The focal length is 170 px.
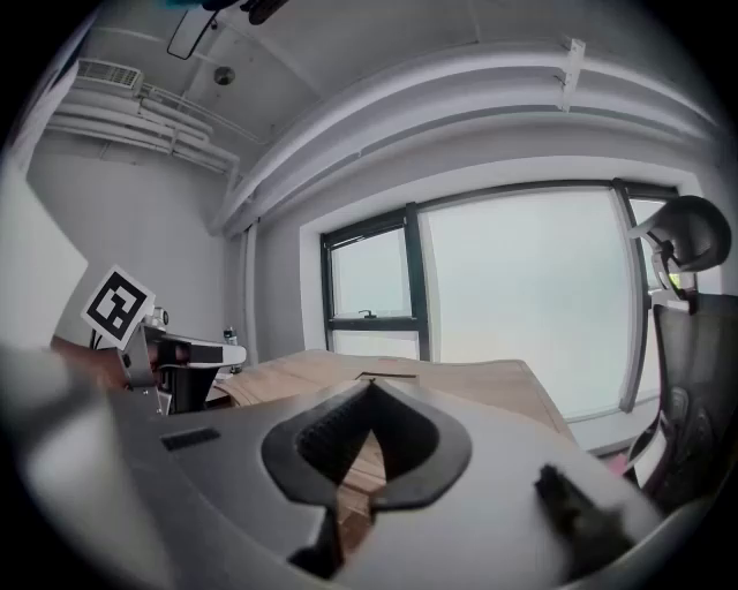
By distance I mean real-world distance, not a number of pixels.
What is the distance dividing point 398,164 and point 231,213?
157.2 centimetres

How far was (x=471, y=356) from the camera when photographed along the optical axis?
3.597 ft

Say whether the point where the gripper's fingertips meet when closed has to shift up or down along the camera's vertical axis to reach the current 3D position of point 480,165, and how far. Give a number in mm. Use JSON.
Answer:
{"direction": "up", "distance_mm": 783}

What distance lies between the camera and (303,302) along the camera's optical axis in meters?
1.45

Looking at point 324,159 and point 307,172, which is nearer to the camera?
point 324,159

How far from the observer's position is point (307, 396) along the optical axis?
79 mm

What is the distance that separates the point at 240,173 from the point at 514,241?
2803 mm

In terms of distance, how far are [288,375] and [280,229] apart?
1.48 metres

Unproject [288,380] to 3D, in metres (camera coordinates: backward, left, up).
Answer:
(-0.716, 0.387, -0.412)

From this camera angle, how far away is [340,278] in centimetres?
166.6

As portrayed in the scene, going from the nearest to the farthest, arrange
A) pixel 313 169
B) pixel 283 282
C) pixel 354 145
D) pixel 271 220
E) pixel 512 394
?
pixel 512 394, pixel 354 145, pixel 313 169, pixel 283 282, pixel 271 220

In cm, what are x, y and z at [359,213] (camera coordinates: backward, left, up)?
(-136.5, 10.6, 65.3)

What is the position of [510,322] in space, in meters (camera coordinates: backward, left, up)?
(-0.976, -0.922, -0.197)

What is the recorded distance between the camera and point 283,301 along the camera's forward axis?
1.56m

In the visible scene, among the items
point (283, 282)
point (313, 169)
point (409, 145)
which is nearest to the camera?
point (409, 145)

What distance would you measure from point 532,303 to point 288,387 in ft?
4.81

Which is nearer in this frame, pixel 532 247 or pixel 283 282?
pixel 532 247

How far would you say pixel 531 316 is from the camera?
2.972ft

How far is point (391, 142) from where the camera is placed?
2.938ft

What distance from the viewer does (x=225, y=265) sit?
1745 millimetres

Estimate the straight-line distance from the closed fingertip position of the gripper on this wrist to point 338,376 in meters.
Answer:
0.75

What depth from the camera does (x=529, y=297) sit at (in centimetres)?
91.4

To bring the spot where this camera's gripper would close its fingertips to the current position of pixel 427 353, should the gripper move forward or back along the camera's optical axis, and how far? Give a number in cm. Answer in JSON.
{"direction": "forward", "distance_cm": 105.0}

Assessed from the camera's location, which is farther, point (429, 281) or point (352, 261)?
point (352, 261)

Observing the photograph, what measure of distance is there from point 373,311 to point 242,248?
1636 mm

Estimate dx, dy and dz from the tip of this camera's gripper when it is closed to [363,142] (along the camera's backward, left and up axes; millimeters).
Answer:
(-721, 41, 929)

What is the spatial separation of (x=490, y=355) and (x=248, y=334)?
216.9 cm
